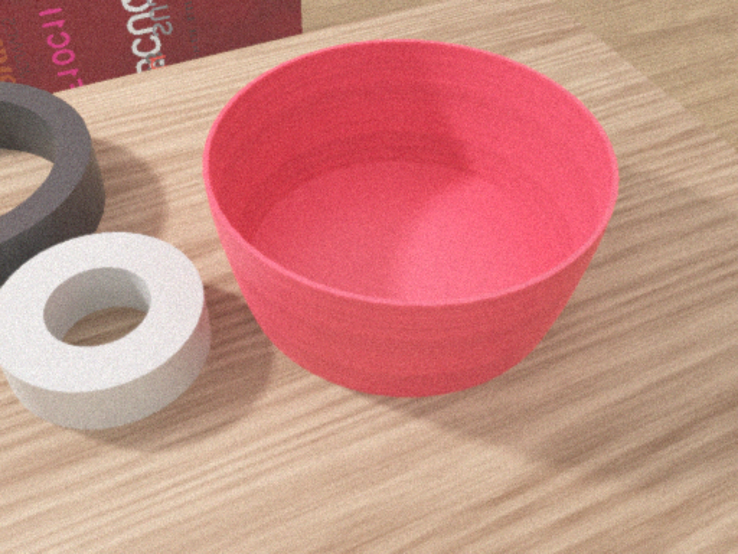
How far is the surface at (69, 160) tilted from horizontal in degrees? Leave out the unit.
0
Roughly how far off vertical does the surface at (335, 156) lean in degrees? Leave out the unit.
12
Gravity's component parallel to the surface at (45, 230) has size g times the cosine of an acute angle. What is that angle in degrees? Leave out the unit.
0
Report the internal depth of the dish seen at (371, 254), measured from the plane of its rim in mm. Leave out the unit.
49
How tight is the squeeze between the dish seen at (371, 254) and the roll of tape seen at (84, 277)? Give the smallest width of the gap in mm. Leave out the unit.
10
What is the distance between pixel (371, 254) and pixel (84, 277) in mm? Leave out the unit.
95
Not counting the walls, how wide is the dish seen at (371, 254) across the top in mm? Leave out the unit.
122
